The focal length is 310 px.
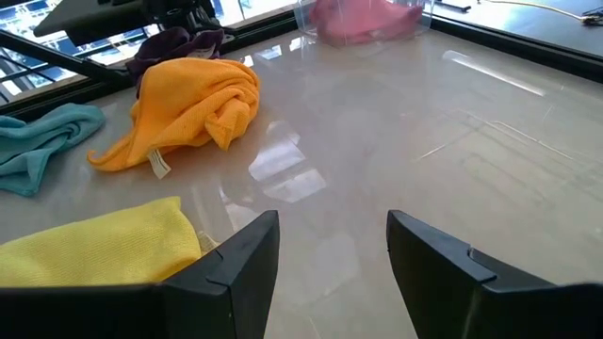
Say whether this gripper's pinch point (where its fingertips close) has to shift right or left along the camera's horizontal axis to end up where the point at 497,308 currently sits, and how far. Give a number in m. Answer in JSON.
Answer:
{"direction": "right", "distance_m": 0.023}

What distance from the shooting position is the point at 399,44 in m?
0.479

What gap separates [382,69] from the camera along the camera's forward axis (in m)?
0.429

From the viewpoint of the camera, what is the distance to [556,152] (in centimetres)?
26.5

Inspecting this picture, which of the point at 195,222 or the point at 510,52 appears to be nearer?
the point at 195,222

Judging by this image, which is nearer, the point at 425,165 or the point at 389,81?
the point at 425,165

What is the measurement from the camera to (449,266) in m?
0.067

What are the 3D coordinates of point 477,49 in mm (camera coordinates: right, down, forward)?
(237, -171, 426)

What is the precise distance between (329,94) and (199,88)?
162mm

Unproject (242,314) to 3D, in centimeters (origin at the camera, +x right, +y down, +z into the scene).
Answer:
(-1.4, 3.1, 6.6)

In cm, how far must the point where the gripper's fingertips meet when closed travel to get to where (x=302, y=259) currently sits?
13.2

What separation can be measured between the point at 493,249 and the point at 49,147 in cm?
49.8

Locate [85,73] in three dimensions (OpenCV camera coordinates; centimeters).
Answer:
(-36.5, -16.0, 49.8)

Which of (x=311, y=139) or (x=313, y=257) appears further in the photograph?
(x=311, y=139)

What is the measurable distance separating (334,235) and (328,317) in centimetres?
6.3

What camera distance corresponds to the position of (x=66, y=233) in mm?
234

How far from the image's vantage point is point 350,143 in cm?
32.2

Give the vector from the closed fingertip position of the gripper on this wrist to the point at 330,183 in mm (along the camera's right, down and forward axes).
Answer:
(11, -8, 176)

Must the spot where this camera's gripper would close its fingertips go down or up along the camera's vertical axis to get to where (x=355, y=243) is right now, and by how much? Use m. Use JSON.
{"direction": "down", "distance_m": 0.036}

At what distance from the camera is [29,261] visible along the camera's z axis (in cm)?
21.8

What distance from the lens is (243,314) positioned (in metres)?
0.067

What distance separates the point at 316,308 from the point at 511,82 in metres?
0.338

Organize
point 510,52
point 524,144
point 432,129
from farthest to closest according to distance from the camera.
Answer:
point 510,52 → point 432,129 → point 524,144

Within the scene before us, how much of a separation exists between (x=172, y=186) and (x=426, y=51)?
0.390 meters

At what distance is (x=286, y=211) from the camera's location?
26.8cm

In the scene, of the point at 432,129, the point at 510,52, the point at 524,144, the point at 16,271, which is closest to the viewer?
the point at 16,271

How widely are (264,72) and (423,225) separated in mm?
448
